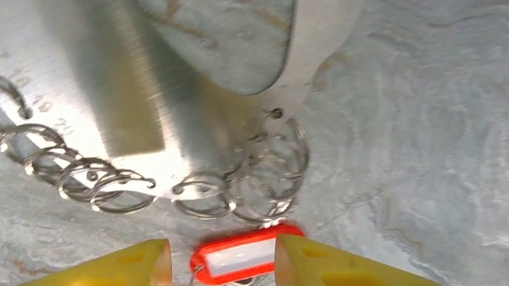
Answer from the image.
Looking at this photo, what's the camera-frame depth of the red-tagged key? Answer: 0.148 m
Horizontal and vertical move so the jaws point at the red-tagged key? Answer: right 0.008 m / down 0.043 m
